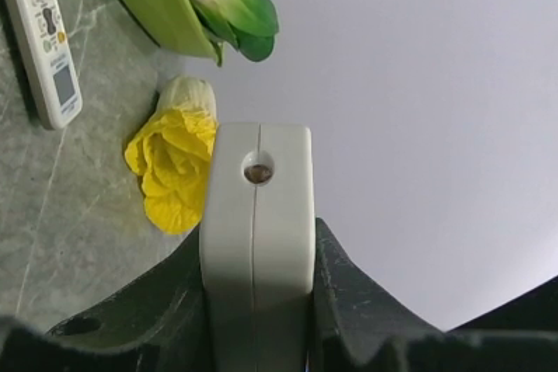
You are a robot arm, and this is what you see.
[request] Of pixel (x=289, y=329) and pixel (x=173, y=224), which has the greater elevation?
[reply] It's pixel (x=289, y=329).
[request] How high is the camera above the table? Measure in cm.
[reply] It's 19.6 cm up.
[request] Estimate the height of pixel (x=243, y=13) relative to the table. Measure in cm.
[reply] Its height is 13.0 cm.
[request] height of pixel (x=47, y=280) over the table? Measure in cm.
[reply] It's 0.0 cm up.
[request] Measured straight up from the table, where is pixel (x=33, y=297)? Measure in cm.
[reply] Its height is 0.0 cm.
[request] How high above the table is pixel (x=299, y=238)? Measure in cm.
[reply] It's 19.3 cm up.
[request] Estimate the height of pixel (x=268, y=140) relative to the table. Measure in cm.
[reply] It's 18.8 cm up.
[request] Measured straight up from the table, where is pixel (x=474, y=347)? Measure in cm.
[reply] Its height is 20.6 cm.
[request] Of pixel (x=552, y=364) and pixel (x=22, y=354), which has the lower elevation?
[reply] Pixel (x=22, y=354) is lower.
